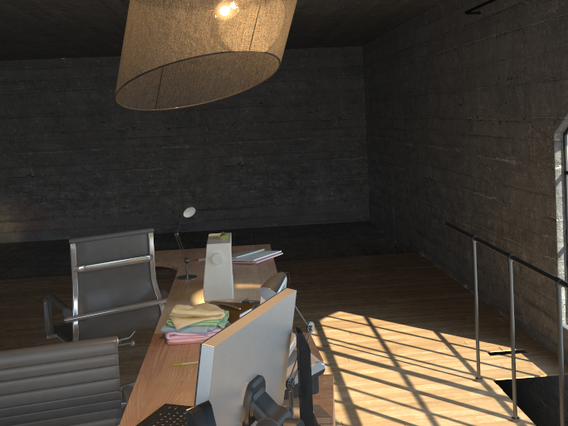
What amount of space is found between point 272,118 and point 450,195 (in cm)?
454

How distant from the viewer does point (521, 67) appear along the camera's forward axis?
4780 mm

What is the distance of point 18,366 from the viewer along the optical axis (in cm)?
243

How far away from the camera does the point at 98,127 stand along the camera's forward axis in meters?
10.5

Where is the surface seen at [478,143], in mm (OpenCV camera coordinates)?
(1544, -553, 5755)

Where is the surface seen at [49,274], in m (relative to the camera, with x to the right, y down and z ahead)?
(-2.61, 0.67, 8.28)

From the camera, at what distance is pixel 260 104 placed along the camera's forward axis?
34.9 feet

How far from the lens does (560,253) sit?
4.47m

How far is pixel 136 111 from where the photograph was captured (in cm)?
1054

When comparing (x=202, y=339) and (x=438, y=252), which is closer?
(x=202, y=339)

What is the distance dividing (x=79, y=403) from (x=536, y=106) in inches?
132

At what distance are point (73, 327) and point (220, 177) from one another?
7.16 metres

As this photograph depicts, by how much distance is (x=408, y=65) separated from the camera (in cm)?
786

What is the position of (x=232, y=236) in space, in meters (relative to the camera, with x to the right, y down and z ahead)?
(-0.70, 0.31, 10.22)

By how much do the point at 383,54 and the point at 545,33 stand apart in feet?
16.1

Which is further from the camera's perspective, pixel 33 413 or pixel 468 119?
pixel 468 119

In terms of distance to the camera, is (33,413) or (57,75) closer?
(33,413)

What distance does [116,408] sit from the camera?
100 inches

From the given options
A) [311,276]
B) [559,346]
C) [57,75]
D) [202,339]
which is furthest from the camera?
[57,75]

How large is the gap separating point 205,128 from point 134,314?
7.03 m

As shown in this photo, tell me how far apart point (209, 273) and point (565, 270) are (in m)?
2.32

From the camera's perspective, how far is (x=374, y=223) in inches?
416

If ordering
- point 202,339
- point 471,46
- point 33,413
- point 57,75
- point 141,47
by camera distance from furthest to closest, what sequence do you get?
point 57,75 → point 471,46 → point 202,339 → point 33,413 → point 141,47
